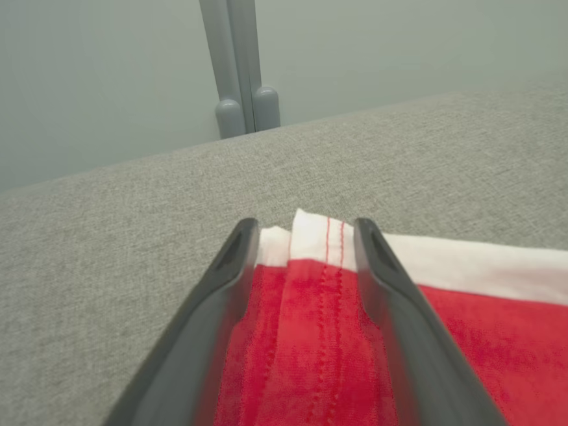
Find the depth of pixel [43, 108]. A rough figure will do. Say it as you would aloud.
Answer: Forty centimetres.
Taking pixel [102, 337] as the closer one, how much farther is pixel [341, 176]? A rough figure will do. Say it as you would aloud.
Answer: Six centimetres.
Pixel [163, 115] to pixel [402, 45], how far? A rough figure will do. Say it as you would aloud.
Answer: Forty centimetres.
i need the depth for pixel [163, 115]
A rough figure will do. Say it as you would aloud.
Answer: Forty-six centimetres.
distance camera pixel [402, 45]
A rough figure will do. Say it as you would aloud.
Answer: Fifty-one centimetres.
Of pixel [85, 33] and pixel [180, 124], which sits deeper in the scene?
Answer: Pixel [180, 124].
